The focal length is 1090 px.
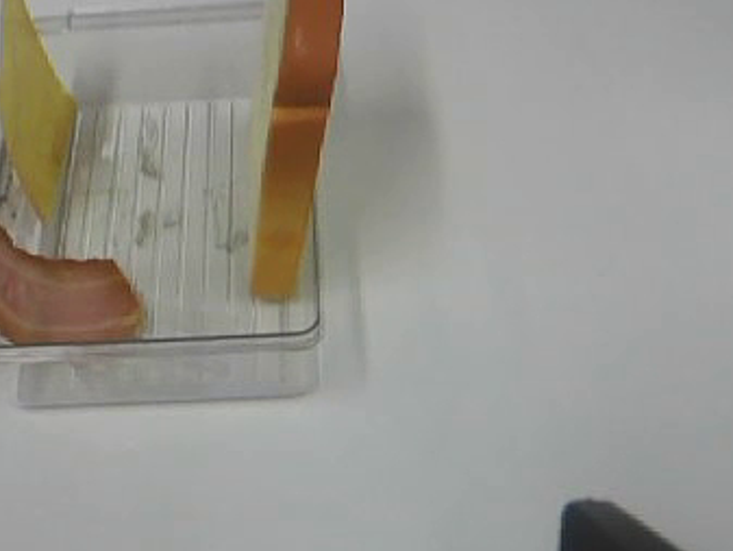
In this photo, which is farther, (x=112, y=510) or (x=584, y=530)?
(x=112, y=510)

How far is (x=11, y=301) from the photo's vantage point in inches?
15.80

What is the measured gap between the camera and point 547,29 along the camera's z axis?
0.554 metres

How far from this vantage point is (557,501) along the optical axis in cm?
39.6

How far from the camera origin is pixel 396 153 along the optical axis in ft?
1.651

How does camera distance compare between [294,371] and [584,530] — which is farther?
[294,371]

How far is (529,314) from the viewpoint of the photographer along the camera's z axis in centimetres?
44.7

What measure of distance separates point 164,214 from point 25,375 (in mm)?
111

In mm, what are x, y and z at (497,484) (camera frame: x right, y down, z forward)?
(47, 76, 400)

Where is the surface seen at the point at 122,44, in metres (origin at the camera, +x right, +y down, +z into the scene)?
(-0.114, -0.108, 0.503)

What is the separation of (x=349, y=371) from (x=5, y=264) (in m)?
0.141

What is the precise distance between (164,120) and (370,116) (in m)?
0.099

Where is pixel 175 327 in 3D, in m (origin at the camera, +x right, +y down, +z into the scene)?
(-0.079, 0.021, 0.441)

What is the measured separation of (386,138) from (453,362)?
0.127 m

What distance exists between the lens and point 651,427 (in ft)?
1.363

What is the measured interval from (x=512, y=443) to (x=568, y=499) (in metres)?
0.029

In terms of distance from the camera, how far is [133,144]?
0.507 meters

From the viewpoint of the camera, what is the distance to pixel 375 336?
0.440 metres

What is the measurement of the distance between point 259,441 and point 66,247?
0.431ft

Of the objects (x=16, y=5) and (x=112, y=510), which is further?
(x=16, y=5)

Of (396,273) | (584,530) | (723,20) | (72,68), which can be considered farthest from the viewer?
(723,20)

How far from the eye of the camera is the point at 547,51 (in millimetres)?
545

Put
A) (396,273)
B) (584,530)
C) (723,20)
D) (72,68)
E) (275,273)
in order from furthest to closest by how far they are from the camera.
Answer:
(723,20) → (72,68) → (396,273) → (275,273) → (584,530)
